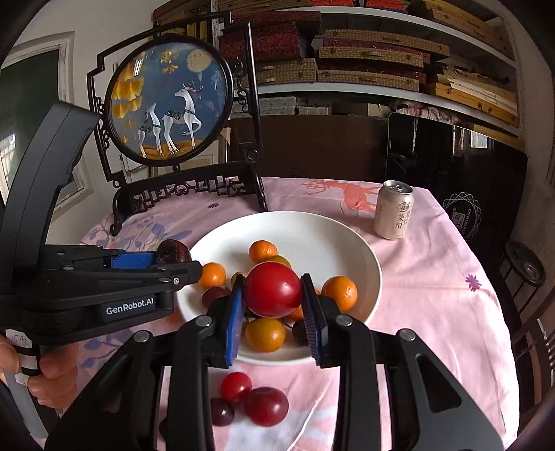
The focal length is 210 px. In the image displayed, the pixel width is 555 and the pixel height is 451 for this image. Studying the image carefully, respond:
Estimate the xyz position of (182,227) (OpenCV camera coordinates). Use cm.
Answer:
(-18.5, 0.2, 40.5)

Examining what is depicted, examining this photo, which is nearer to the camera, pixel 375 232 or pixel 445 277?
pixel 445 277

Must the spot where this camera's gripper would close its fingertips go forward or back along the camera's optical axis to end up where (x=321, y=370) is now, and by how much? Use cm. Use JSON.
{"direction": "forward", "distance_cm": 4.3}

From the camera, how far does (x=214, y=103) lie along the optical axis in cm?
38.7

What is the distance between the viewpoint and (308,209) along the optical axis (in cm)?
44.0

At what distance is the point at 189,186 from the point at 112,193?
1094 millimetres

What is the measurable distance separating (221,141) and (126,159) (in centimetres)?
70.7

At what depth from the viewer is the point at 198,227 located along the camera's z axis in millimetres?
401

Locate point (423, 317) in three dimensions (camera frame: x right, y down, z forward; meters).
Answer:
(0.182, 0.111, 0.197)

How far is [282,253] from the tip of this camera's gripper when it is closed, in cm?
19.2

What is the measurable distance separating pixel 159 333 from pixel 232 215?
27.9 centimetres

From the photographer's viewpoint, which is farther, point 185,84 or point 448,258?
point 185,84

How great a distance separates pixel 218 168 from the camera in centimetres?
45.8

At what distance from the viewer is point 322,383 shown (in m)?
0.160

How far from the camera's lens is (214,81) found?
0.360m

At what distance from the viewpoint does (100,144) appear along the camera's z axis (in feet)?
1.191

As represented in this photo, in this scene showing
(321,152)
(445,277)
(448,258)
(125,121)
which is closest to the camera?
(445,277)

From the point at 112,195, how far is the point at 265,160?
1037 mm

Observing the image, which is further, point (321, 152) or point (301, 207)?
point (321, 152)

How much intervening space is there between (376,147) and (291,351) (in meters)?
1.024

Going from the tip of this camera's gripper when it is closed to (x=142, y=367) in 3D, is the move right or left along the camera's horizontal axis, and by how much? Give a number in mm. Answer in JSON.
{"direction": "left", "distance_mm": 44}

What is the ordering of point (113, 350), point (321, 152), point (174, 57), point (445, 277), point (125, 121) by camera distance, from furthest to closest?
point (321, 152)
point (125, 121)
point (174, 57)
point (445, 277)
point (113, 350)

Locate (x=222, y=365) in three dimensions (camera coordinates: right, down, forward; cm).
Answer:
(-2.0, 5.2, 6.6)

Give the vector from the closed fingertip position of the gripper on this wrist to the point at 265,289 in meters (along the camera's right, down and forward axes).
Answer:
(-0.005, -0.006, -0.027)

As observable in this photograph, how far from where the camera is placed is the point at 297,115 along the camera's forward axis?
99.2cm

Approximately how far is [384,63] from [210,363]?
4.050ft

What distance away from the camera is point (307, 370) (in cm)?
17.4
